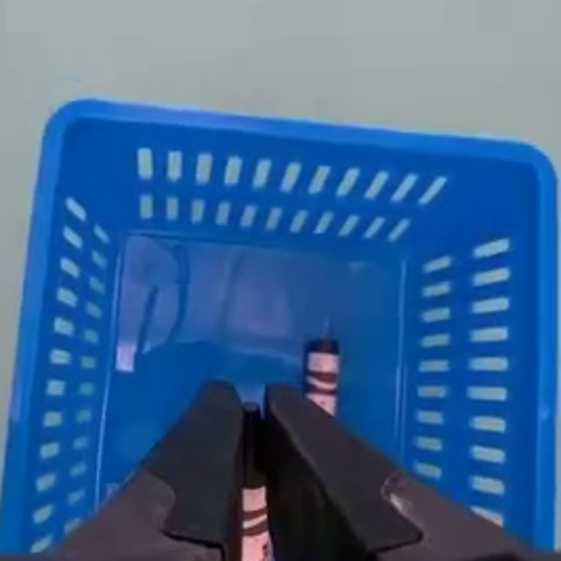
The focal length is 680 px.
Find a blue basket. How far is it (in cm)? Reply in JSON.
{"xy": [72, 335], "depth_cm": 17.2}
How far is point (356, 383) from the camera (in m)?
0.204
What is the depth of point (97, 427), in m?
0.195
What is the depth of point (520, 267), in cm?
16.1
